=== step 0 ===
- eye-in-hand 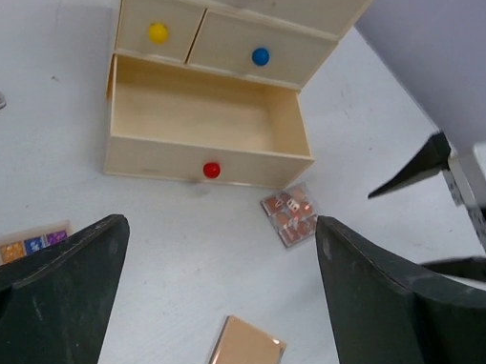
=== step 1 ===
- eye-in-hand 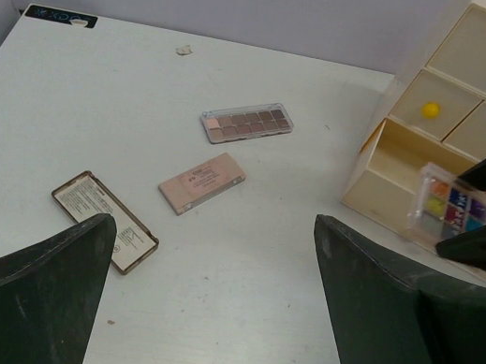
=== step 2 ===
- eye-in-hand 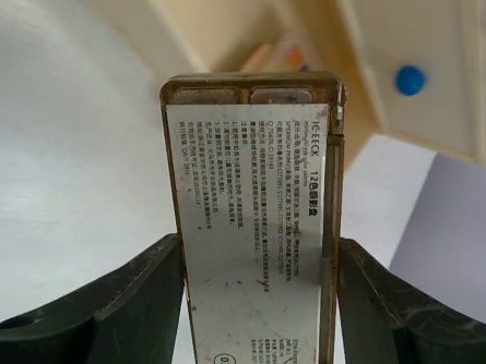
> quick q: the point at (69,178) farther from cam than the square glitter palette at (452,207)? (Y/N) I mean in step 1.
Y
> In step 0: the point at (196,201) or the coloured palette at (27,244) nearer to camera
coloured palette at (27,244)
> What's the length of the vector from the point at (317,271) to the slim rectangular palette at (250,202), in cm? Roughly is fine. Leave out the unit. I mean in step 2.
3
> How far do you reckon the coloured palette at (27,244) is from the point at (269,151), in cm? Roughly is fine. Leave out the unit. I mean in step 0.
31
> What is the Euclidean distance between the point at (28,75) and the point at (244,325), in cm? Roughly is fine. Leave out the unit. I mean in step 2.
18
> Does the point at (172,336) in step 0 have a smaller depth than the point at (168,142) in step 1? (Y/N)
Y
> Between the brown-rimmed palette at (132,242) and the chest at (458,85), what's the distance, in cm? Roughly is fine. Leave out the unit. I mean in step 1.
40
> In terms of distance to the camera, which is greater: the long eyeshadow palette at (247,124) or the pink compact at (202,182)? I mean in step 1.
long eyeshadow palette
